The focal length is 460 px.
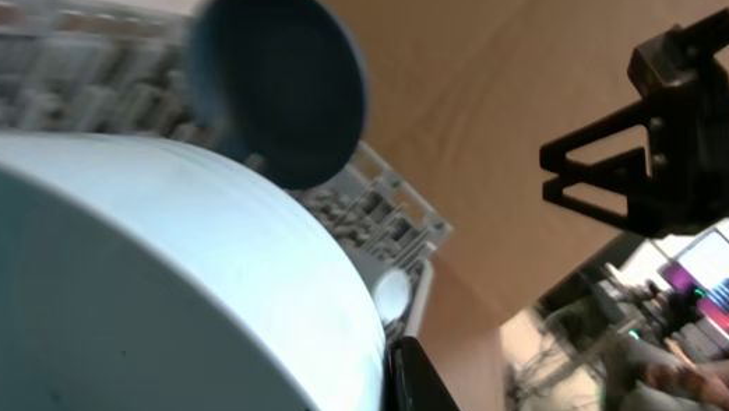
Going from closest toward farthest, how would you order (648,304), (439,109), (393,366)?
(393,366)
(439,109)
(648,304)

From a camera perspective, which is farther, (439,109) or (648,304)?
(648,304)

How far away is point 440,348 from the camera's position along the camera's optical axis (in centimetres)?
65.1

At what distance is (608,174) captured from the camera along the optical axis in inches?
10.09

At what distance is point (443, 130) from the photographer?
82.1 centimetres

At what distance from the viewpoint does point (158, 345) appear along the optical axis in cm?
12.1

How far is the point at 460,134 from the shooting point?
81.6cm

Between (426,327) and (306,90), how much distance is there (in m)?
0.392

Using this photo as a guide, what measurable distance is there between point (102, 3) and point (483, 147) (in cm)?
60.2

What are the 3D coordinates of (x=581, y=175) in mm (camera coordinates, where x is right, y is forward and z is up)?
(129, 262, 18)

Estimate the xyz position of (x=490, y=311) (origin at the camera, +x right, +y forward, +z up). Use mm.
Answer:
(251, 891, -209)

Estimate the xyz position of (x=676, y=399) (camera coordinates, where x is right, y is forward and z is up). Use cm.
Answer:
(113.8, 159.1, -70.6)

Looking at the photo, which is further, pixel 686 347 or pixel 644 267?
pixel 644 267

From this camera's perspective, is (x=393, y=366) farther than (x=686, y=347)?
No

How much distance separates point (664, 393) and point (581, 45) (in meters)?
1.510

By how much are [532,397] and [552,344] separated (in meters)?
0.424

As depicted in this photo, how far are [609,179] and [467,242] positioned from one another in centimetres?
62.8

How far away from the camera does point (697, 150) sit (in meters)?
0.223

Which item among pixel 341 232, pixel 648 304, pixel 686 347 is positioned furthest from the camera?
pixel 648 304

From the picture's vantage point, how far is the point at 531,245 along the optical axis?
84.6 centimetres

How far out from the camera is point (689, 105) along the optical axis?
0.742ft

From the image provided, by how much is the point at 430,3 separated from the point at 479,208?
376mm

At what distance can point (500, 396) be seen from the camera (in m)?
0.677
